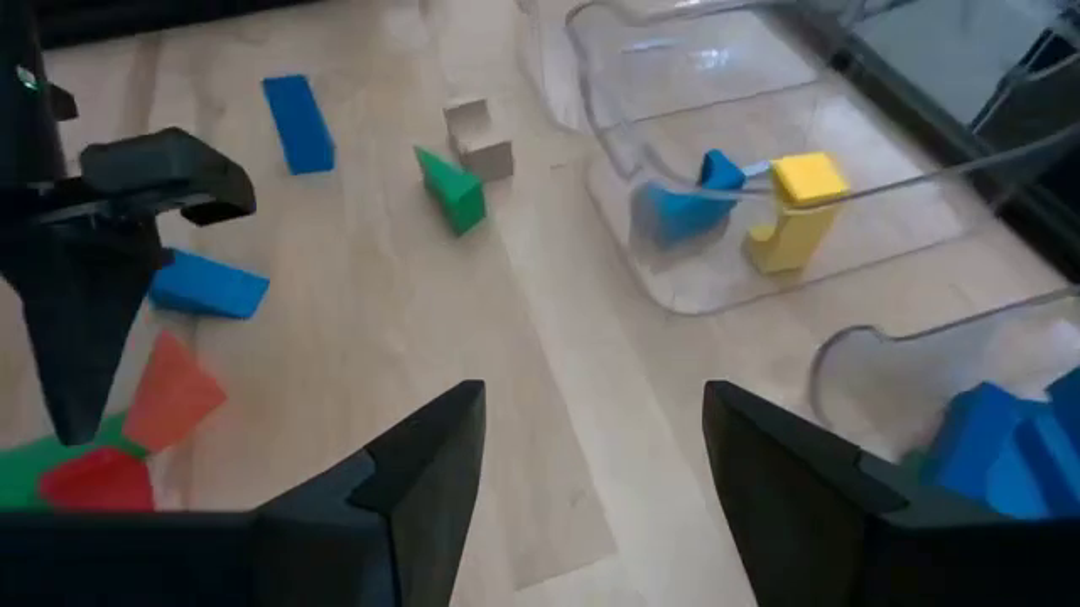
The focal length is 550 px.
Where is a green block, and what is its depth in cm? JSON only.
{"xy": [456, 186], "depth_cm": 33.6}
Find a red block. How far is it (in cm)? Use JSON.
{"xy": [178, 395], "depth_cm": 26.5}
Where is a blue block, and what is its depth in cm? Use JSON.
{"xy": [291, 98], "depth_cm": 36.0}
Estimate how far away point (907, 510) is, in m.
0.06
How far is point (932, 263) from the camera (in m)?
0.32
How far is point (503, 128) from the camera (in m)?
0.41
